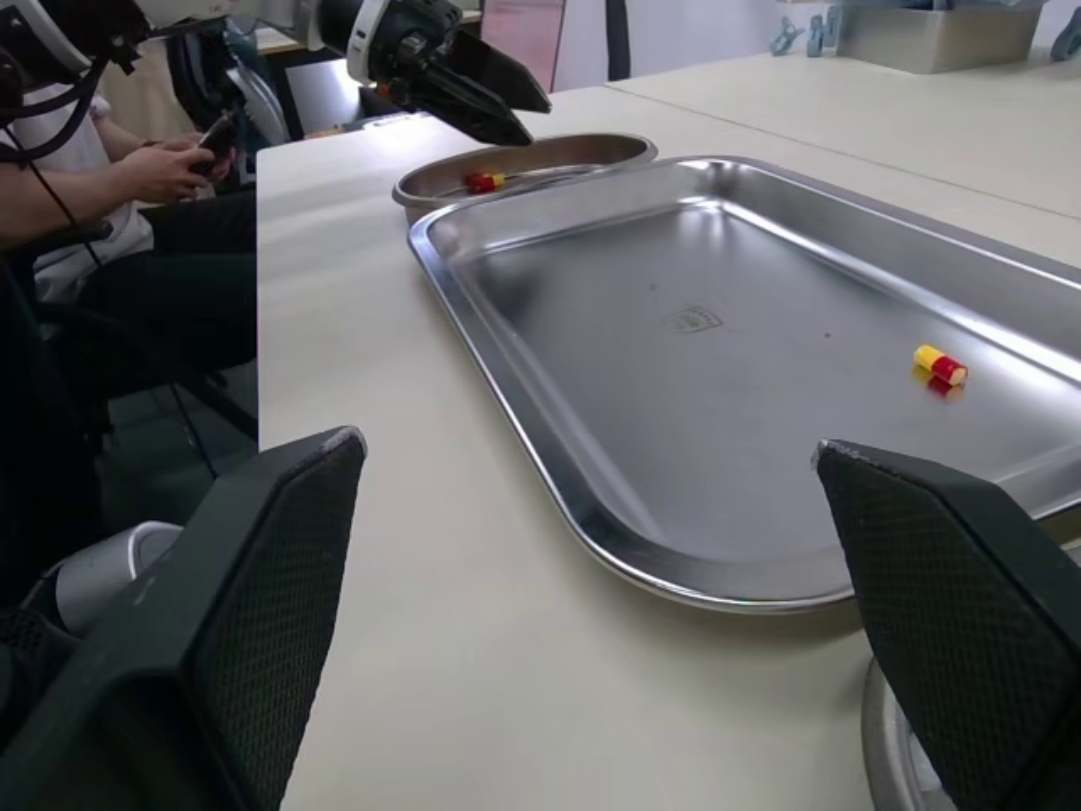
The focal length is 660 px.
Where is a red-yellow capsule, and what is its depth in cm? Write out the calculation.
Location: (933, 359)
Edge pixels: (916, 350), (964, 379)
Size in pixels = sqrt((964 - 916)^2 + (379 - 350)^2) = 56 px
Real size ≈ 1.8 cm
Depth = focal length * real size / size in pixels = 660 * 1.8 / 56 = 21.2 cm
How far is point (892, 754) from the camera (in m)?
0.104
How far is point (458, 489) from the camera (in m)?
0.212
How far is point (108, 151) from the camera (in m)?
1.223
